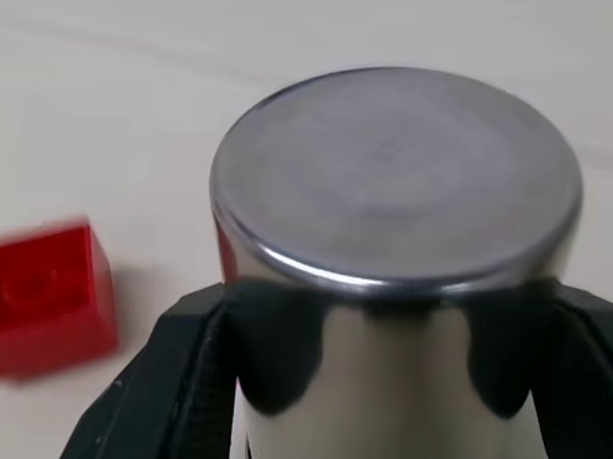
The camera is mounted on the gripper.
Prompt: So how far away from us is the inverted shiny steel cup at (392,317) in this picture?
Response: 6.5 cm

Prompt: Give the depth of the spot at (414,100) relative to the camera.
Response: 9.2 cm

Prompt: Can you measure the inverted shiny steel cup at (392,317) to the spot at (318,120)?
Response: 3.7 cm

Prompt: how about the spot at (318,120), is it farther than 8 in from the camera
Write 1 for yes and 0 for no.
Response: 0

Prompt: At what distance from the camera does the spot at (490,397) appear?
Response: 7.6 cm

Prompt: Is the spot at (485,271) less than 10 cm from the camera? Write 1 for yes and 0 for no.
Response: 1

